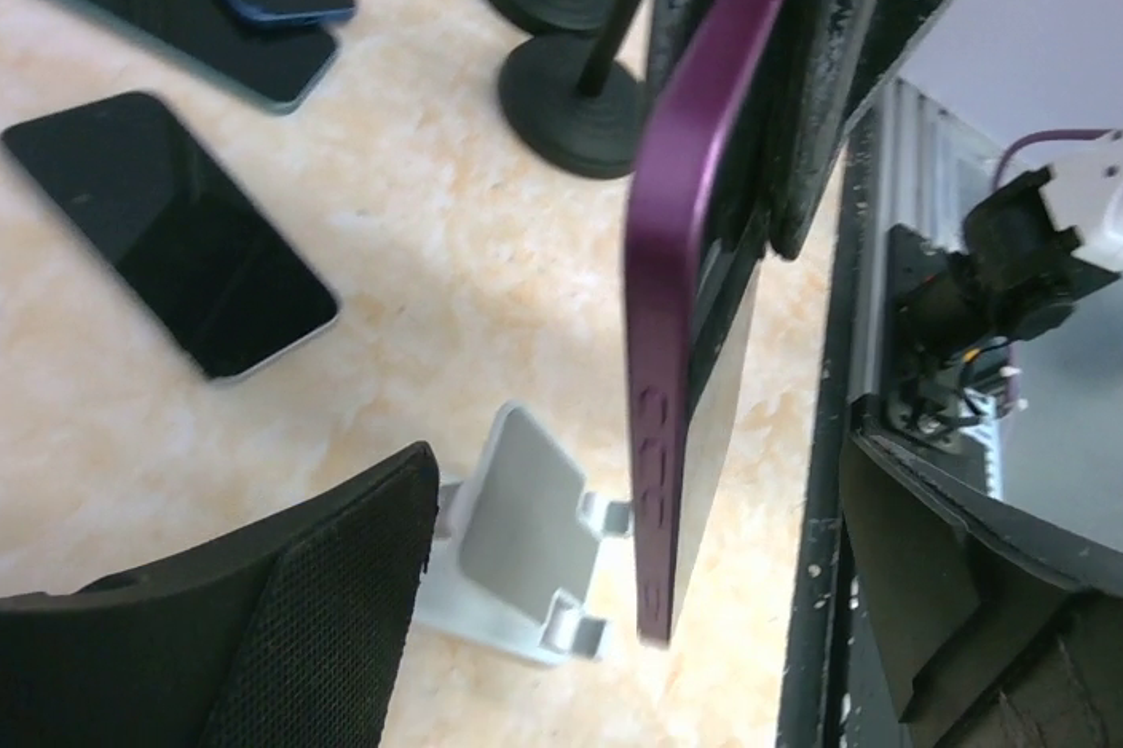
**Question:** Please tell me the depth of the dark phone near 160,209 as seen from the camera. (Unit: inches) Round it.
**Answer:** 12

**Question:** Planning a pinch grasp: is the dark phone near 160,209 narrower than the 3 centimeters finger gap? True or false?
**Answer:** False.

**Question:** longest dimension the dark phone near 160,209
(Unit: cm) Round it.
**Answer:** 15

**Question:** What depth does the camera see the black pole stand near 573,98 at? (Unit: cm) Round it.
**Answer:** 45

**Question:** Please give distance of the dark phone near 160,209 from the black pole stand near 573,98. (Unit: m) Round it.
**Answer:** 0.25

